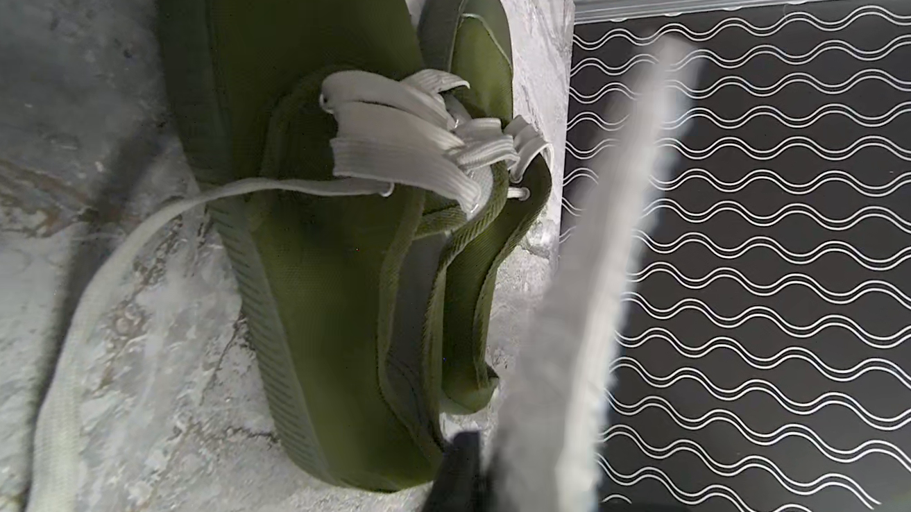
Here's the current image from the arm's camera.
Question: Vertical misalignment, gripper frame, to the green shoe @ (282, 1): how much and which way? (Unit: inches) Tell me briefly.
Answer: Approximately 2.8 in up.

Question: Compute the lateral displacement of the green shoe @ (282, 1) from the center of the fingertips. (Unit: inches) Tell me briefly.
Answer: Probably 3.1 in left.

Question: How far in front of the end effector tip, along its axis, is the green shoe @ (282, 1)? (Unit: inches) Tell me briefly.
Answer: 4.3 in forward.

